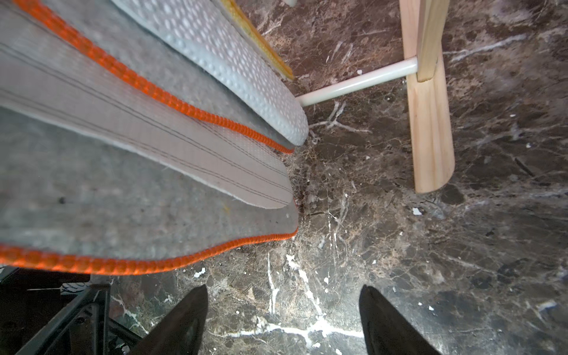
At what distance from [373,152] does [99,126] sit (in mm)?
222

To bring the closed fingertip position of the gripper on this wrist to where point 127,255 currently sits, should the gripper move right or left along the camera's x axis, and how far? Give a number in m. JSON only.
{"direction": "left", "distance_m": 0.071}

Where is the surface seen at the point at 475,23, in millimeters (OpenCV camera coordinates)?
(180, -138, 184)

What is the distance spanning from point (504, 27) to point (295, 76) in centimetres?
20.6

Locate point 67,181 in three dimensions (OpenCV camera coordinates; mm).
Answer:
(-83, -1, 77)

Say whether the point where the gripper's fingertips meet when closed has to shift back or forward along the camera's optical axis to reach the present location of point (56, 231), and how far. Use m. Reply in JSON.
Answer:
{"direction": "back", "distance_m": 0.022}

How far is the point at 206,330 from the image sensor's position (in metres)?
0.312

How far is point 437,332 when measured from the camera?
170 mm

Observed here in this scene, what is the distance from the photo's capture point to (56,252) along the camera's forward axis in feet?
0.242

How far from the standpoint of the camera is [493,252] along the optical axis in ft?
0.519

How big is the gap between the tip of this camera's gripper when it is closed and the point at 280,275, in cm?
17.3

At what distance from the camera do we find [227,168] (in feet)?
0.465

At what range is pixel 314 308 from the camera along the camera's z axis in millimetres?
229

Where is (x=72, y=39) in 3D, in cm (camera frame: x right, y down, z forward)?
(-8.2, -5.3, 7.8)

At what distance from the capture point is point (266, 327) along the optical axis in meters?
0.257

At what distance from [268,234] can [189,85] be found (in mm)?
121

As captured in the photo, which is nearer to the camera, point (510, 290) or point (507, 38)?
point (510, 290)

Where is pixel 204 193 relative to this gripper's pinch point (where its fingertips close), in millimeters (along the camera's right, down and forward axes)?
(-50, -44, 33)

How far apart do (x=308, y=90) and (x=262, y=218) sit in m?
0.182

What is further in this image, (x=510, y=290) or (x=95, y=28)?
(x=510, y=290)

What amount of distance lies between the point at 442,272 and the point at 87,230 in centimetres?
24.5

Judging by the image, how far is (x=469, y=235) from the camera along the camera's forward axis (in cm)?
16.7

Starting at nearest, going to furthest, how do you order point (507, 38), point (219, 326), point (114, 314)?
point (507, 38) < point (219, 326) < point (114, 314)

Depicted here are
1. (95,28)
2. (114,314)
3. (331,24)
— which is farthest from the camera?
(114,314)

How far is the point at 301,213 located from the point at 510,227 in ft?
0.599

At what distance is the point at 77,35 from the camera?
0.079m
